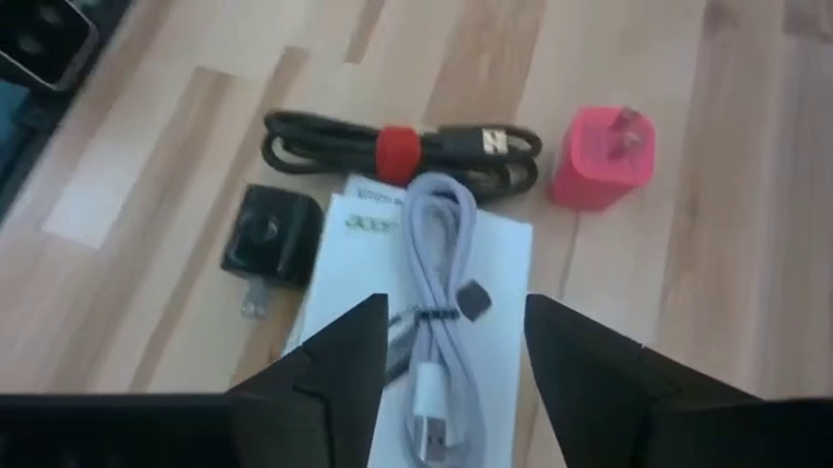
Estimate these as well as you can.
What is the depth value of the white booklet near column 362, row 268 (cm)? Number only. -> 16.8
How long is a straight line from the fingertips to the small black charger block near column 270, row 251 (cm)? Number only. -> 9.6
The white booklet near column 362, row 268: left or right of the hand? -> left
